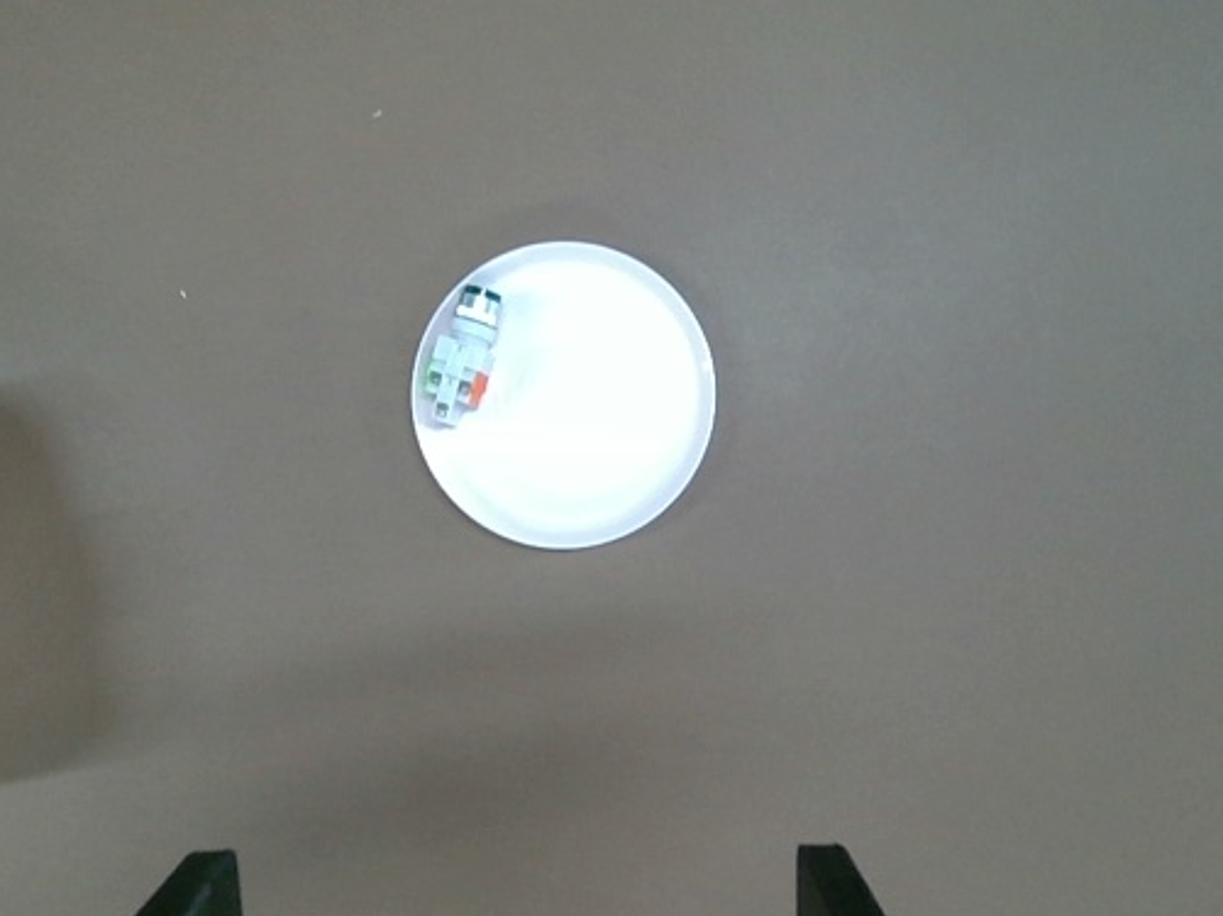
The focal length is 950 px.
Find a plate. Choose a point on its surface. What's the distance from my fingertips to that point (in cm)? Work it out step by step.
Where the fingertips would meet: at (519, 865), depth ≈ 16.4 cm
Plate: at (584, 438), depth ≈ 58.9 cm
Forward = object depth − fingertip depth = 58.9 − 16.4 = 42.5 cm
Right of the fingertips ≈ 1.3 cm
Down from the fingertips ≈ -11.1 cm
Total distance = √(forward² + right² + down²) = √(42.5² + 1.3² + (-11.1)²) = 43.9 cm
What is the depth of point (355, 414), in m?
0.598
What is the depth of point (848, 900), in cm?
12.7
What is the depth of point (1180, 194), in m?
0.560
